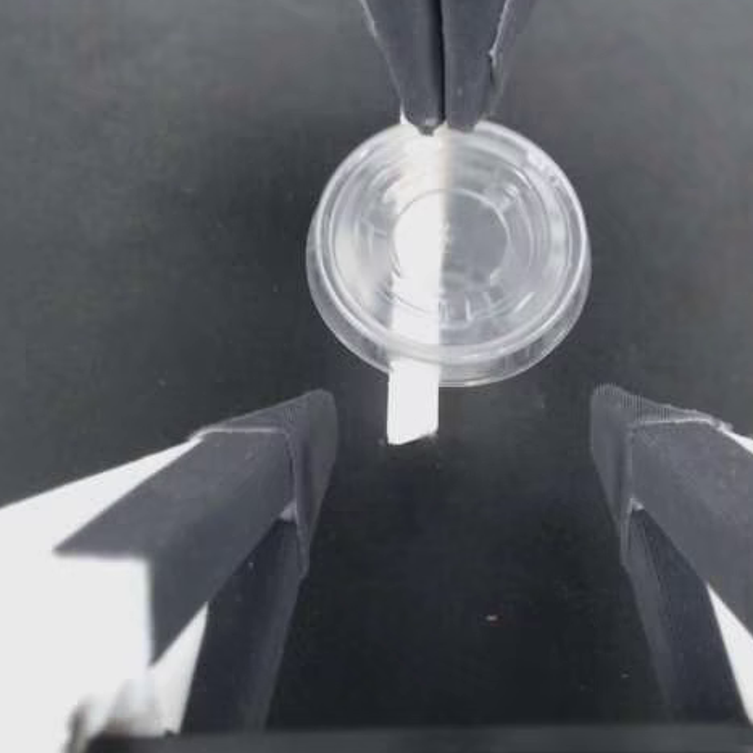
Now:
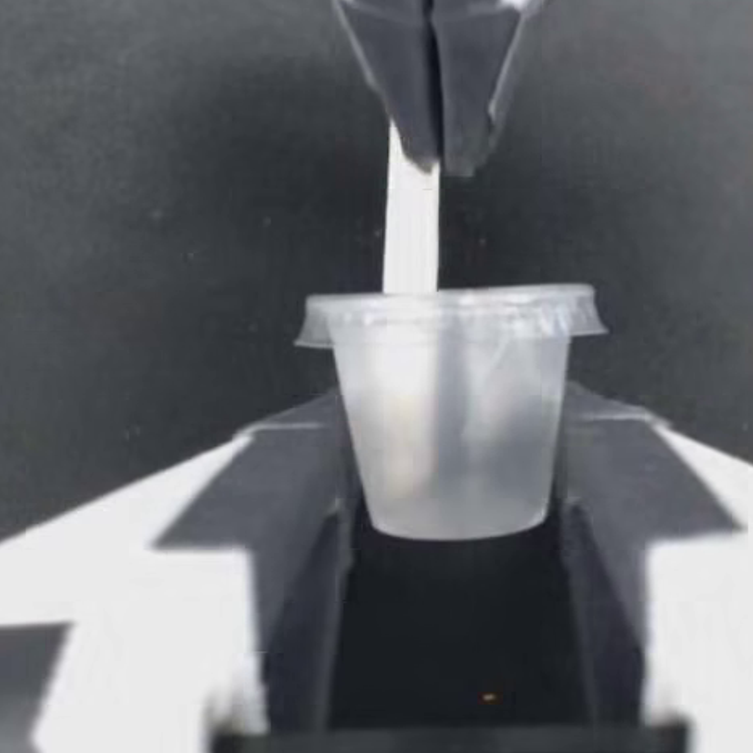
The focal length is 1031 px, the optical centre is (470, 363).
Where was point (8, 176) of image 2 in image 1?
[55, 156]
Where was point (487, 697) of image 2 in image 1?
[485, 619]
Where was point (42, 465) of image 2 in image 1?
[82, 409]
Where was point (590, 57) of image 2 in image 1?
[580, 57]
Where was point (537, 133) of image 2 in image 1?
[532, 122]
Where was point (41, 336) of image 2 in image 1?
[82, 296]
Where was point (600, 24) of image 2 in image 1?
[589, 29]
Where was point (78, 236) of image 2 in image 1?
[117, 209]
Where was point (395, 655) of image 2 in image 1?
[401, 581]
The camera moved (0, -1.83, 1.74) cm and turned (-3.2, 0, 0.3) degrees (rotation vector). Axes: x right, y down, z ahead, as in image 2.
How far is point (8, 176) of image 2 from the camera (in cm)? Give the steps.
Same point in image 1: (55, 156)
Lens distortion: small
With the camera's turn undone = (55, 156) rotated by (3.2, 0, -0.3) degrees = (48, 98)
Disparity in y = 98 - 176 = -78 px
Pixels from centre = 98 - 363 = -265 px
Depth = (focal length * move down - pixels from centre * move ahead) / disparity = (1031 * (-1.83) - (-265) * 1.74) / (-78) = (-1886.73 - (-461.1)) / (-78) = -1425.63 / (-78) = 18.3 cm
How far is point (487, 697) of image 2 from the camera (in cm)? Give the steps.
Same point in image 1: (485, 619)
Lens distortion: small
With the camera's turn undone = (485, 619) rotated by (3.2, 0, -0.3) degrees = (486, 559)
Disparity in y = 559 - 697 = -138 px
Pixels from centre = 559 - 363 = 196 px
Depth = (focal length * move down - pixels from centre * move ahead) / disparity = (1031 * (-1.83) - 196 * 1.74) / (-138) = (-1886.73 - 341.04) / (-138) = -2227.77 / (-138) = 16.1 cm
